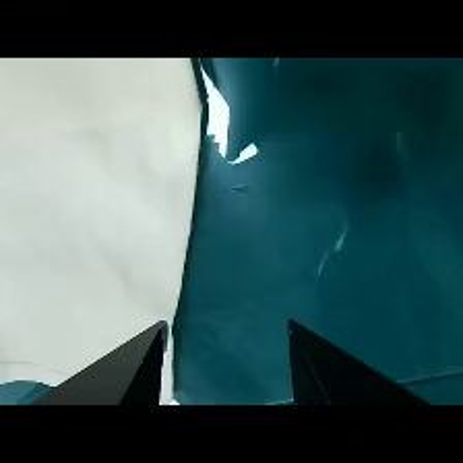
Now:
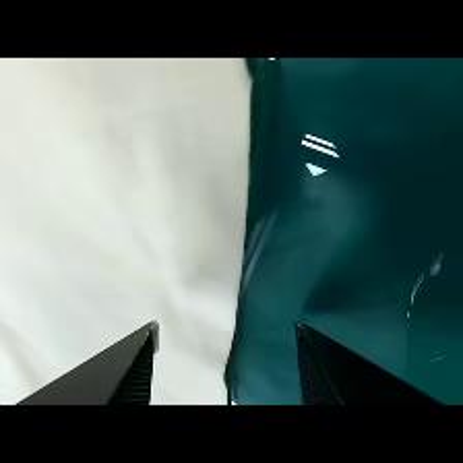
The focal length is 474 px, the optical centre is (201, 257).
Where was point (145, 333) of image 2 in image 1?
on the gripper
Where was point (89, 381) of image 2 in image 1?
on the gripper
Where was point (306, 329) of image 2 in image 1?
on the gripper
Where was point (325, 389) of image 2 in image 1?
on the gripper
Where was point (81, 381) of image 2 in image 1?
on the gripper
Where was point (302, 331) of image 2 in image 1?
on the gripper
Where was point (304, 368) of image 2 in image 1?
on the gripper
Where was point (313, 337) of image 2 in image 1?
on the gripper
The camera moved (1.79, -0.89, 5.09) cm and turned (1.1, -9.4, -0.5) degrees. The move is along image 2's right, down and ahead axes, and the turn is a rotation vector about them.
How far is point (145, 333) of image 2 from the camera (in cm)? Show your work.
Same point in image 1: it moves with the camera, so can't triangulate
Depth by eye ~ 18.1 cm
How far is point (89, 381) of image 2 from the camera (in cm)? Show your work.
Same point in image 1: it moves with the camera, so can't triangulate
Depth by eye ~ 14.0 cm
